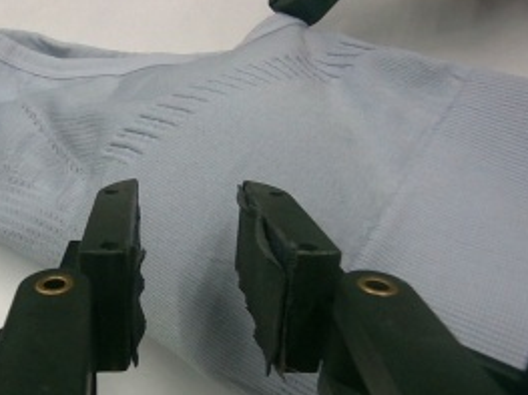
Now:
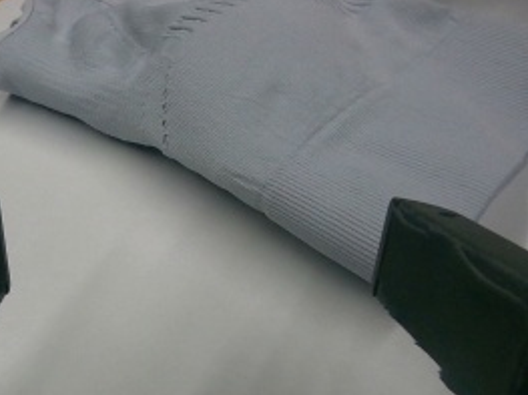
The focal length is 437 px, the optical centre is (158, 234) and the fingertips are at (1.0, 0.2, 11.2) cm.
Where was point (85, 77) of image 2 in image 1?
[12, 201]
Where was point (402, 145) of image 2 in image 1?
[441, 296]
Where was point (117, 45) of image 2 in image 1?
[46, 152]
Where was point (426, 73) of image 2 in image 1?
[441, 161]
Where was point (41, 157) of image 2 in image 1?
out of view
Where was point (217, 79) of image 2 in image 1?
[186, 229]
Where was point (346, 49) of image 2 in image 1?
[339, 145]
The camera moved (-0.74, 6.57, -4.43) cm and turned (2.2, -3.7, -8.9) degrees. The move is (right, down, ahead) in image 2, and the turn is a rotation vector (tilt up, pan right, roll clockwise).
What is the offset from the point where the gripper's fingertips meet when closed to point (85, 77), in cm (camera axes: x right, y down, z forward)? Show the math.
In image 1: (12, 201)
Lens distortion: small
Corrected for the turn = (12, 201) rotated by (-2.2, 3.7, 8.9) degrees = (48, 199)
Disparity in y = 199 - 77 = 122 px
Pixels from centre = 199 - 234 = -35 px
Depth = (focal length · move down - pixels from centre · move ahead) / disparity = (437 · 6.57 - (-35) · (-4.43)) / 122 = (2871.09 - 155.05) / 122 = 2716.04 / 122 = 22.3 cm
Right of the camera = (x - centre x) · depth / focal length = (85 - 158) · 22.3 / 437 = -3.7 cm
Down from the camera = (y - centre y) · depth / focal length = (77 - 234) · 22.3 / 437 = -8.0 cm
Offset = (right, down, depth) - fingertips = (-3.7, -8.0, 22.3) - (1.0, 0.2, 11.2) = (-4.7, -8.2, 11.1) cm
Is that point where the fingertips would close? no
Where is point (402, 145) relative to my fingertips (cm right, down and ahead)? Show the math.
In image 1: (441, 296)
Lens distortion: small
Corrected for the turn = (441, 296) rotated by (-2.2, 3.7, 8.9) degrees = (470, 364)
Disparity in y = 364 - 145 = 219 px
Pixels from centre = 364 - 234 = 130 px
Depth = (focal length · move down - pixels from centre · move ahead) / disparity = (437 · 6.57 - 130 · (-4.43)) / 219 = (2871.09 - (-575.9)) / 219 = 3446.99 / 219 = 15.7 cm
Right of the camera = (x - centre x) · depth / focal length = (402 - 158) · 15.7 / 437 = 8.8 cm
Down from the camera = (y - centre y) · depth / focal length = (145 - 234) · 15.7 / 437 = -3.2 cm
Offset = (right, down, depth) - fingertips = (8.8, -3.2, 15.7) - (1.0, 0.2, 11.2) = (7.8, -3.4, 4.5) cm
Is that point where the fingertips would close? no
